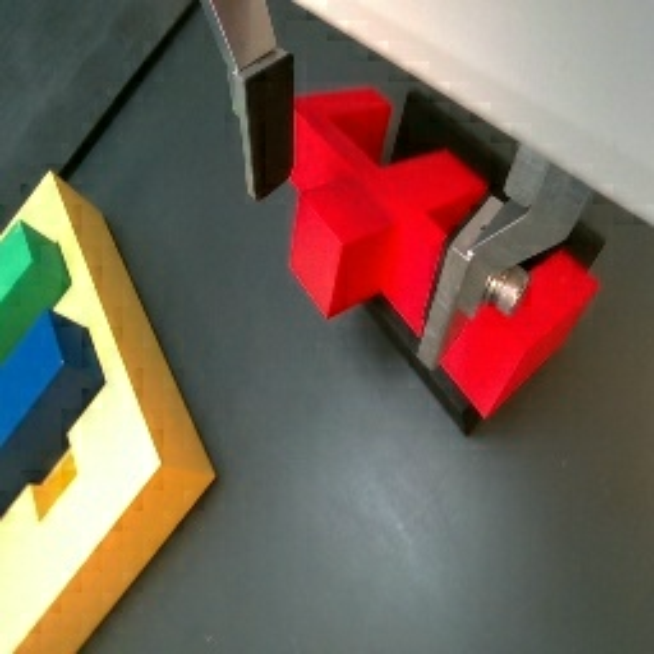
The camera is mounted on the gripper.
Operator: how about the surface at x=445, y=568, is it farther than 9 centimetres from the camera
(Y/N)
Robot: Y
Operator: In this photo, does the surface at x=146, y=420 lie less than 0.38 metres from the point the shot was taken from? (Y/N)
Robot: Y
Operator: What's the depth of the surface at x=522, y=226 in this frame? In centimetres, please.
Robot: 9.7
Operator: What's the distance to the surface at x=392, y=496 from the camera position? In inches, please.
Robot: 8.4
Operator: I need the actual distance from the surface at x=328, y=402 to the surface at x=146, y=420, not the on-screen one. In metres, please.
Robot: 0.103
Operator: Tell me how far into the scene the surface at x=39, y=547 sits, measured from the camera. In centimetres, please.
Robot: 22.3
